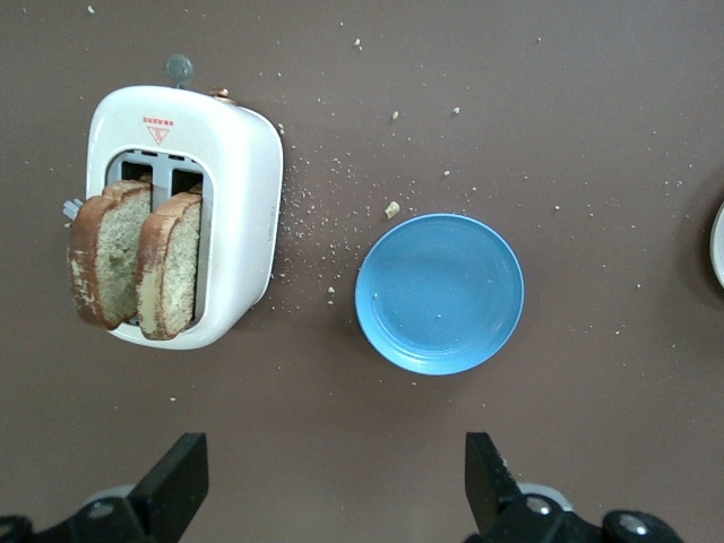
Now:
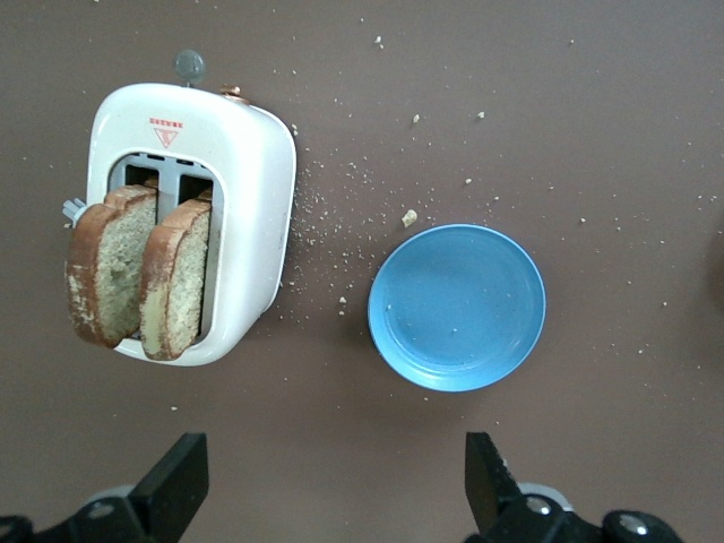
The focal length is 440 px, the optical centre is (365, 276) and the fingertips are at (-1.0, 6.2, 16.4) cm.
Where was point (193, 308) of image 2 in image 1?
[186, 293]
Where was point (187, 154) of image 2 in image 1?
[178, 150]
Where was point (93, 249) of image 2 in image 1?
[93, 236]
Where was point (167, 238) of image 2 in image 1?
[161, 224]
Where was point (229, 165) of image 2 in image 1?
[217, 160]
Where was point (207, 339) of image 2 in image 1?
[201, 323]
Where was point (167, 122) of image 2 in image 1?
[159, 121]
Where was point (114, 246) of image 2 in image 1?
[112, 234]
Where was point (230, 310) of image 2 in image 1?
[222, 296]
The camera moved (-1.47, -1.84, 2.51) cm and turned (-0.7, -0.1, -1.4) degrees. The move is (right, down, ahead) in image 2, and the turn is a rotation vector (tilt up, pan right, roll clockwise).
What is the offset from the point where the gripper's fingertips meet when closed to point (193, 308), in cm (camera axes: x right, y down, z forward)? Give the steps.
Same point in image 1: (186, 293)
Lens distortion: small
Corrected for the turn = (186, 293) rotated by (0.7, 0.1, 1.4) degrees = (187, 283)
Disparity in y = 283 - 308 = -25 px
Pixels from centre = 283 - 276 = 7 px
Depth = (focal length * move down - pixels from centre * move ahead) / disparity = (440 * (-1.84) - 7 * 2.51) / (-25) = (-809.6 - 17.57) / (-25) = -827.17 / (-25) = 33.1 cm
Right of the camera ≈ -13.1 cm
Down from the camera ≈ 2.4 cm
Offset = (right, down, depth) - fingertips = (-13.1, 2.4, 33.1) - (-1.0, 6.2, 16.4) = (-12.1, -3.8, 16.7) cm
Between the fingers? no
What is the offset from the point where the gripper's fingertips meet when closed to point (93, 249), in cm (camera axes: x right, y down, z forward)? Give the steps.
Same point in image 1: (93, 236)
Lens distortion: small
Corrected for the turn = (93, 236) rotated by (0.7, 0.1, 1.4) degrees = (95, 224)
Disparity in y = 224 - 249 = -25 px
Pixels from centre = 224 - 276 = -52 px
Depth = (focal length * move down - pixels from centre * move ahead) / disparity = (440 * (-1.84) - (-52) * 2.51) / (-25) = (-809.6 - (-130.52)) / (-25) = -679.08 / (-25) = 27.2 cm
Right of the camera ≈ -17.0 cm
Down from the camera ≈ -1.7 cm
Offset = (right, down, depth) - fingertips = (-17.0, -1.7, 27.2) - (-1.0, 6.2, 16.4) = (-16.0, -7.9, 10.8) cm
Between the fingers? no
